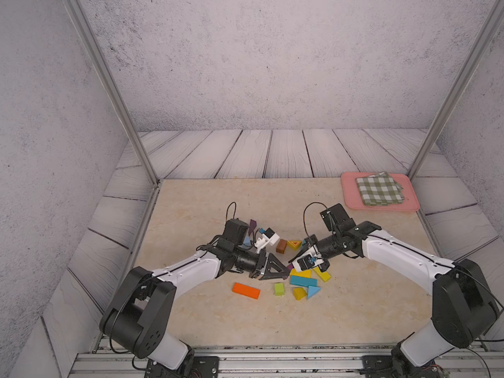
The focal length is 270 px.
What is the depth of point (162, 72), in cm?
90.6
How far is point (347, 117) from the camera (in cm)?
104.1
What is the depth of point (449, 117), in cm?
99.8
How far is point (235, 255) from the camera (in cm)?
71.8
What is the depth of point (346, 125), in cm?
107.1
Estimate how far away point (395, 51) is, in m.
0.864
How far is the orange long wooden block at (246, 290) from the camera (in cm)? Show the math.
True span ≈ 9.4 cm
Endpoints: (232, 287), (259, 294)
Apparent span = sqrt((259 - 232)^2 + (294 - 287)^2) = 28 px
Depth = focal length * true span / apparent span = 270 * 9.4 / 28 = 90.6 cm
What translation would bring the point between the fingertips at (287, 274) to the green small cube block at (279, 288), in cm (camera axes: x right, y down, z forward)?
-1.9, 7.7, 10.8
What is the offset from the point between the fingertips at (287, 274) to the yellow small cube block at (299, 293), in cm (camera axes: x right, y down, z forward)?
4.7, 9.1, 10.1
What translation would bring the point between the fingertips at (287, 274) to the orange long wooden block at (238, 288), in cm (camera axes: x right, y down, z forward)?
-15.7, 8.8, 14.3
